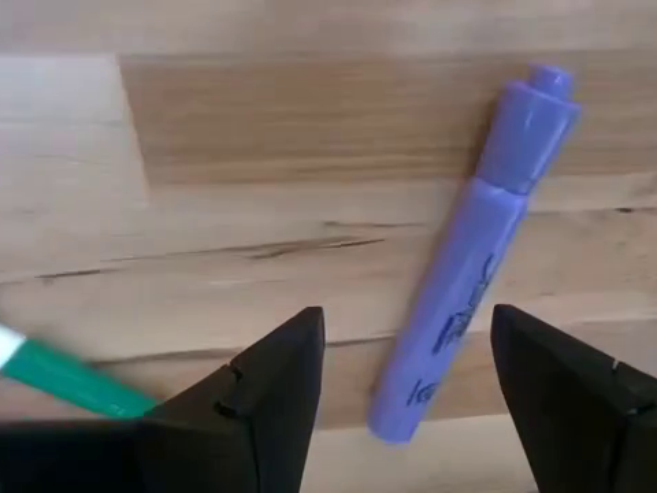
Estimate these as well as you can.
What's the grasp width for the purple marker? No need to be exact. 2 cm
How much length does the purple marker have? No need to be exact. 13 cm
At what distance from the camera does the purple marker appear? No need to be exact. 13 cm
